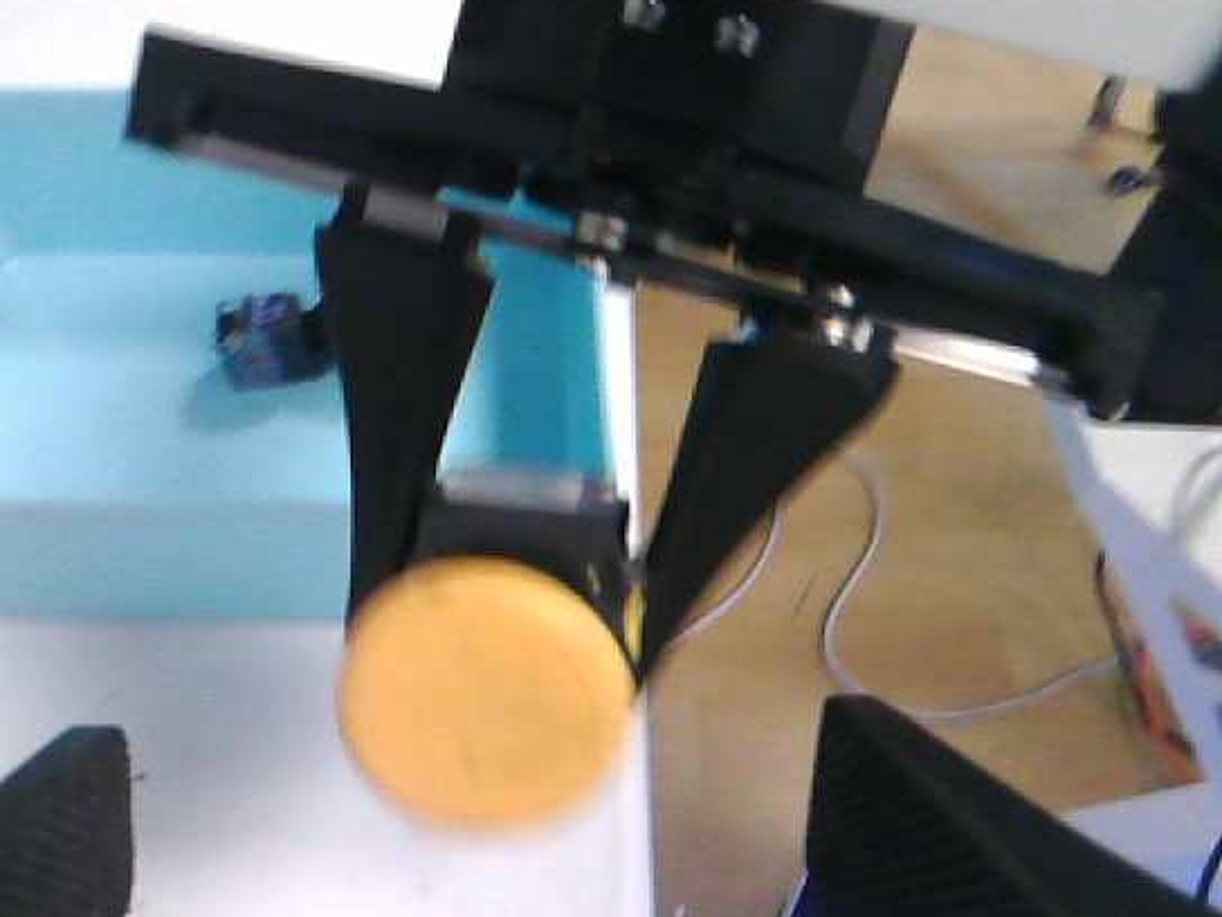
Width of the yellow button at (486, 688) please.
A) 7.2 inches B) 0.8 inches C) 3.5 inches D) 1.7 inches
D) 1.7 inches
The light turquoise plastic box at (21, 434) — depth?
A) 6.0 inches B) 19.3 inches C) 10.8 inches
B) 19.3 inches
